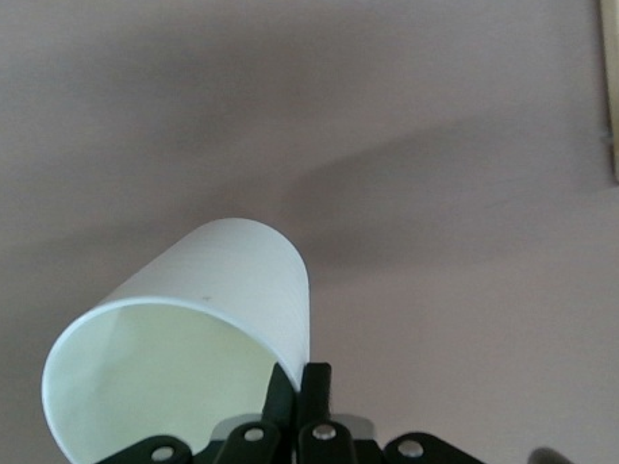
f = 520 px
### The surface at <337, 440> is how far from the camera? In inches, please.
4.6 inches

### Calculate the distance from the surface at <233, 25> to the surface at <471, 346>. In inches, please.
8.2 inches

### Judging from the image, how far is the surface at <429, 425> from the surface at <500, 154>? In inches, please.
6.7 inches

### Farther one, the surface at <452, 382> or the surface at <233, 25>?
the surface at <452, 382>

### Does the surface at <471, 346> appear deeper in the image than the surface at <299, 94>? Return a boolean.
true

